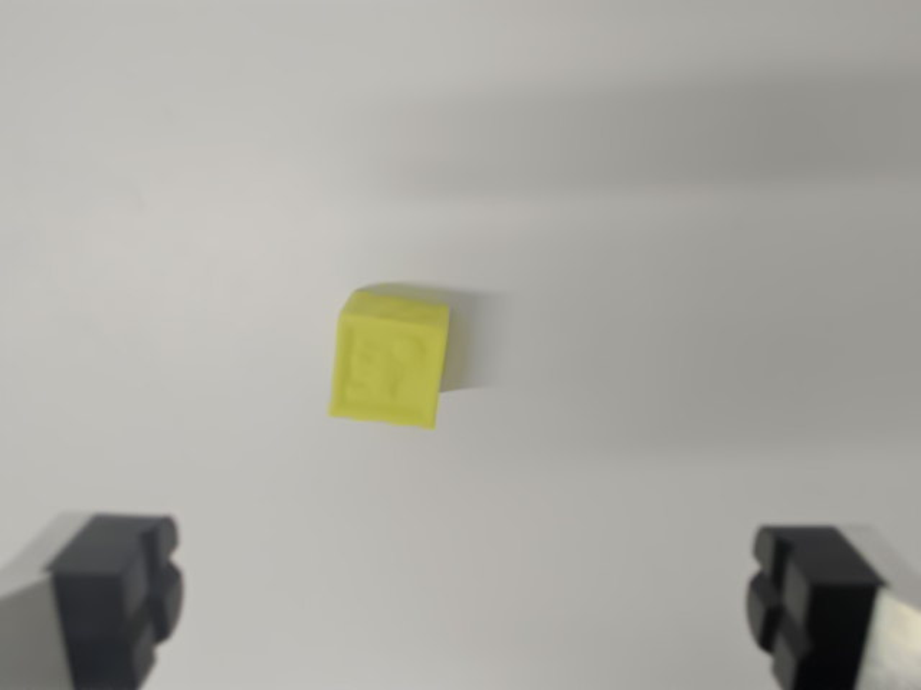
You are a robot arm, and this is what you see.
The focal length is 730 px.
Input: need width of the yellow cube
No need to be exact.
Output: ~0.05m
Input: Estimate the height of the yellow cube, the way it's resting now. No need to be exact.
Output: ~0.05m
